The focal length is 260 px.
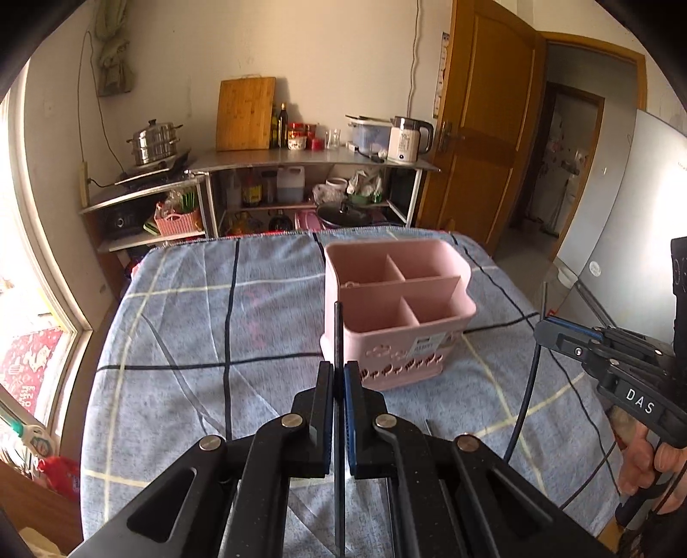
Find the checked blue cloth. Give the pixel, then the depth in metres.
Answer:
(193,326), 0.335 metres

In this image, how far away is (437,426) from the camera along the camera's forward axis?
263 millimetres

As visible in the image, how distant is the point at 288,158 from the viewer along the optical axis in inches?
42.49

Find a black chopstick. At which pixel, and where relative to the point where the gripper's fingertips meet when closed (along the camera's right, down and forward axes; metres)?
(338, 335), offset (-0.001, -0.017, 0.002)

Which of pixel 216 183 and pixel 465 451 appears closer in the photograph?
pixel 465 451

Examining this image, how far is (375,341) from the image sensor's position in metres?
0.229

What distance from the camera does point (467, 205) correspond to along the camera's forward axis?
1475mm

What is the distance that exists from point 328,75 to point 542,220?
3372mm

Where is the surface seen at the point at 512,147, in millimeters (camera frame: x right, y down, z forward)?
(1098, -978, 1213)

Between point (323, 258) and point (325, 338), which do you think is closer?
point (325, 338)

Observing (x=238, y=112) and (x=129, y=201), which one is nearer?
(x=129, y=201)

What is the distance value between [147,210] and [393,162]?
4.124 ft

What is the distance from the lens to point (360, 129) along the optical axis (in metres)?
1.181

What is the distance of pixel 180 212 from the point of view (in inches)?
40.09

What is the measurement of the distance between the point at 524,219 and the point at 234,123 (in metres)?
3.316

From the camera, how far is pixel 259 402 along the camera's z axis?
0.268 m

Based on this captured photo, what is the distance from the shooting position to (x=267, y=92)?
1045 millimetres

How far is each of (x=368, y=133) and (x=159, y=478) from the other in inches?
58.50

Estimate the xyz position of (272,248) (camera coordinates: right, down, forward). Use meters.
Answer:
(-0.130, -0.100, 0.491)
